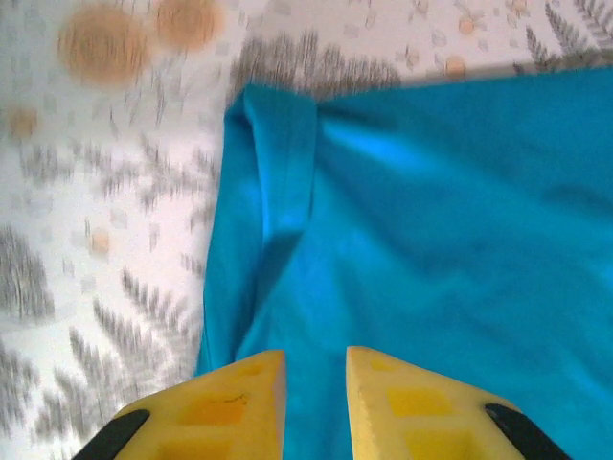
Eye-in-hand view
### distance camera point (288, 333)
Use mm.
About 192 millimeters.

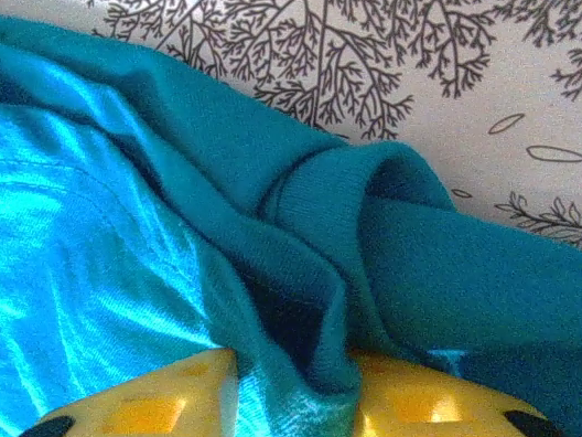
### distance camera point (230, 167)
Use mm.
About 82 millimeters.

